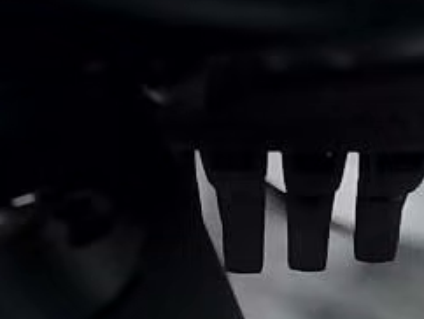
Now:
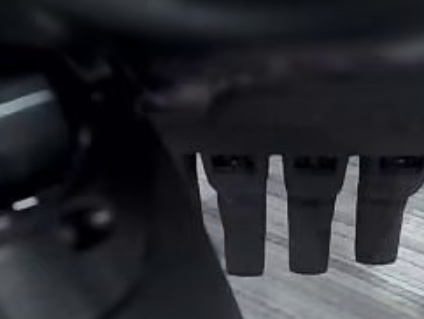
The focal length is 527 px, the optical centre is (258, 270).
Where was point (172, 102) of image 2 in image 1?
on the gripper
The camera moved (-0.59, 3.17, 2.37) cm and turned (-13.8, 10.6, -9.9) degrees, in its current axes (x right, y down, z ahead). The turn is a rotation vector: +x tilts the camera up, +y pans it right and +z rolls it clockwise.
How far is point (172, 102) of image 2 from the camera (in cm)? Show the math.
Same point in image 1: it moves with the camera, so can't triangulate
Estimated depth ≈ 7.7 cm
